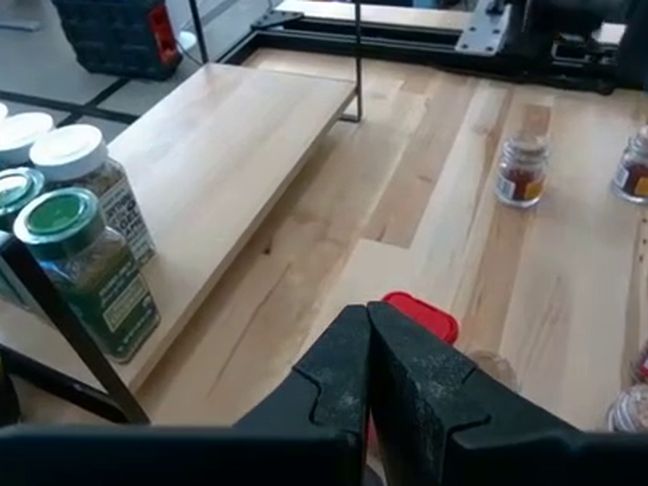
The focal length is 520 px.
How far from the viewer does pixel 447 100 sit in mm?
615

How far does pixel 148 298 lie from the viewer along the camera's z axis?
1.082 feet

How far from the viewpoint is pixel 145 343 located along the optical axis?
33.9 cm

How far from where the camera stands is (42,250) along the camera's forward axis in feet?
0.853

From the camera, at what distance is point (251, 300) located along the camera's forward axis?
16.47 inches

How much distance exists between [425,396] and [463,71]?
26.13 inches

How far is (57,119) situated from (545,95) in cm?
248.0

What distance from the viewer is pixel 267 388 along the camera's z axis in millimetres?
360

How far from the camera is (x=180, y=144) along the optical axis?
508mm

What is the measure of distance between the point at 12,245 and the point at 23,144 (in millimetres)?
136

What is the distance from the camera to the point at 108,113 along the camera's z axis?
2.506 m

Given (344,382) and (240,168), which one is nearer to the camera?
(344,382)

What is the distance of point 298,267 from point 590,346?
22.7 centimetres

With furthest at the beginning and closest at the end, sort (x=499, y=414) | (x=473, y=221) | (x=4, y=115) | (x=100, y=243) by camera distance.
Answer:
(x=473, y=221), (x=4, y=115), (x=100, y=243), (x=499, y=414)

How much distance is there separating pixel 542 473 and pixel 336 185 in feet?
1.582

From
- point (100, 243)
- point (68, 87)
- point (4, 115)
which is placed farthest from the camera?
point (68, 87)

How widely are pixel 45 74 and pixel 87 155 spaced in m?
3.087

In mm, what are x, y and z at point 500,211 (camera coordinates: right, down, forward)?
(159, -28, 473)

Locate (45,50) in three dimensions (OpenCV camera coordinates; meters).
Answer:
(-1.716, -1.185, 3.136)

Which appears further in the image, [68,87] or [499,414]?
[68,87]

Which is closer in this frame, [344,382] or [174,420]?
[344,382]

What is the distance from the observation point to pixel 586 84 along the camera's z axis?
61.1 centimetres

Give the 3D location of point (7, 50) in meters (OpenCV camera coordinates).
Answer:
(-1.987, -1.205, 3.178)
